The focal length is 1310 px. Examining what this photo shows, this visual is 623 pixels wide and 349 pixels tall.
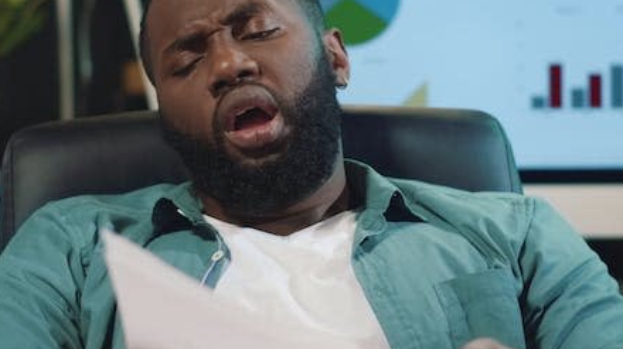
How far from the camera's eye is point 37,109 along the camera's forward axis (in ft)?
13.1

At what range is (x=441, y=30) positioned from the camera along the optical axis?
78.6 inches

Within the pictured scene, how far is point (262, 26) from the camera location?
1463 mm

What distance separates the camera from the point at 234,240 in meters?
1.46

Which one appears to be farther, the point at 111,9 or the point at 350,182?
the point at 111,9

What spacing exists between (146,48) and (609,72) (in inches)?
31.1

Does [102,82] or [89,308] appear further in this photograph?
[102,82]

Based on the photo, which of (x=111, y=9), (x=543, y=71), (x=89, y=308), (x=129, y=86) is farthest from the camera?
(x=111, y=9)

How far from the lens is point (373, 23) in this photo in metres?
2.00

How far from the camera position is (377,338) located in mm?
1352

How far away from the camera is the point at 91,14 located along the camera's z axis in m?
3.97

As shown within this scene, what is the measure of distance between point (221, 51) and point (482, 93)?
2.22 feet

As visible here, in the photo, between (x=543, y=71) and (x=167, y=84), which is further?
(x=543, y=71)

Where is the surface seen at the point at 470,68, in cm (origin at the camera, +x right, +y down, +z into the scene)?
(24, -16, 200)

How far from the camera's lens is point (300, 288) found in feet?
4.54

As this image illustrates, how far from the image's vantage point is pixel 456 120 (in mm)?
1578

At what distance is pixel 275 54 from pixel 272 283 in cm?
26

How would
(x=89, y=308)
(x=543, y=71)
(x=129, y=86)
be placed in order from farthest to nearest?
(x=129, y=86), (x=543, y=71), (x=89, y=308)

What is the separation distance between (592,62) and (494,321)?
0.75 meters

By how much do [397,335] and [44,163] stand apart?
0.46m

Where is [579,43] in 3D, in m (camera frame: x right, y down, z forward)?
(0.41, -0.20, 2.00)

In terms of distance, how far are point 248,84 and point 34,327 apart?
34 cm

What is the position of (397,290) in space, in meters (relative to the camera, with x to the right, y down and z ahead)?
(0.09, 0.12, 1.39)
